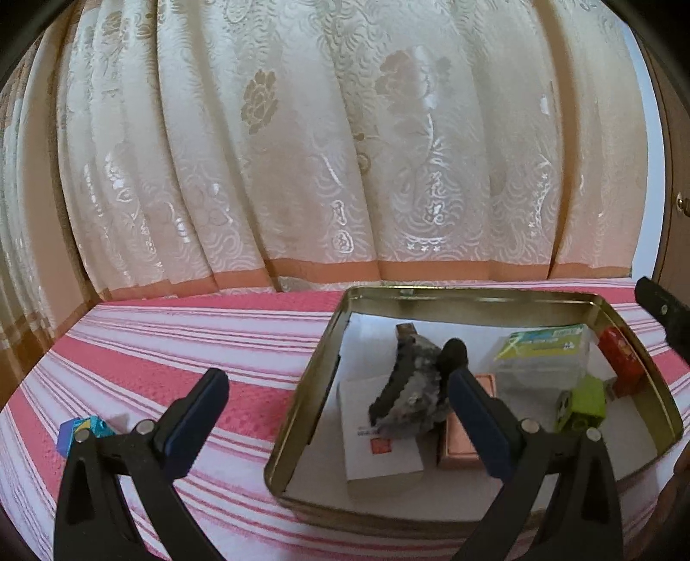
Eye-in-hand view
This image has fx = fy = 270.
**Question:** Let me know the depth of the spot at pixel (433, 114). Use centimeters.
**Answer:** around 22.6 centimeters

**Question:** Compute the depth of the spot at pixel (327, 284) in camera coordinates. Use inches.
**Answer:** around 14.2 inches

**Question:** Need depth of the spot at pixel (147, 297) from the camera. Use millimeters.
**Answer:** around 410 millimeters

